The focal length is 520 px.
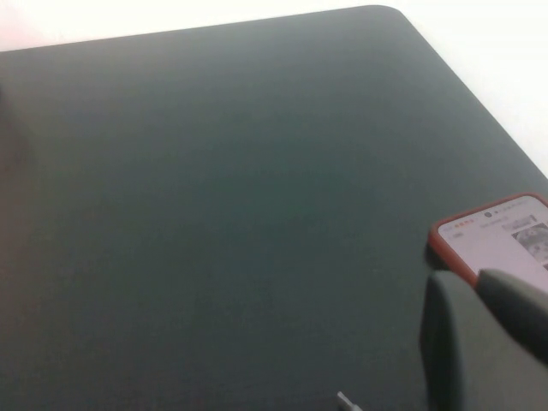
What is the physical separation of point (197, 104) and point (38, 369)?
0.28 metres

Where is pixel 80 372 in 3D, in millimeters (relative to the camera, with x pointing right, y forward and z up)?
(-102, 278, -83)

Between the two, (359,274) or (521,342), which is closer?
(521,342)

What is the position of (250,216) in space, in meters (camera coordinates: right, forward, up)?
(-0.015, 0.365, 0.000)

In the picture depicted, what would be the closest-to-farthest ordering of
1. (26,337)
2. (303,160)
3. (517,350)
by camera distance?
(517,350)
(26,337)
(303,160)

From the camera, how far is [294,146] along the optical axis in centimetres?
42.7

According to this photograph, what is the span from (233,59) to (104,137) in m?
0.18

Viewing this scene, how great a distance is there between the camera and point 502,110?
1.761 feet

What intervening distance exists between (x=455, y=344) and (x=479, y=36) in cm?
53.1

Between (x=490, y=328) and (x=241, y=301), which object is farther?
(x=241, y=301)

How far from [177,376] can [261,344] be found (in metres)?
0.05

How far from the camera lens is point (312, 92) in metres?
0.49

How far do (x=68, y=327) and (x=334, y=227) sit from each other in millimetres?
177

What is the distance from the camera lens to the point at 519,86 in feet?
1.71

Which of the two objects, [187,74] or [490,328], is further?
[187,74]

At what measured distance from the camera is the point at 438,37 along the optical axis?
1.907 feet

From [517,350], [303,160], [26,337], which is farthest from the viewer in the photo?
[303,160]

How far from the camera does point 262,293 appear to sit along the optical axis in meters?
0.31

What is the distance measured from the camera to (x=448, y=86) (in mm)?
494

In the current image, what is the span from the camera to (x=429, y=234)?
34.4cm

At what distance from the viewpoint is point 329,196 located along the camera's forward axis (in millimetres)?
379

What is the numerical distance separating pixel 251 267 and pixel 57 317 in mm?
117

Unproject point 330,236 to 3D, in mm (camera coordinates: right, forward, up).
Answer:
(39, 348, -13)
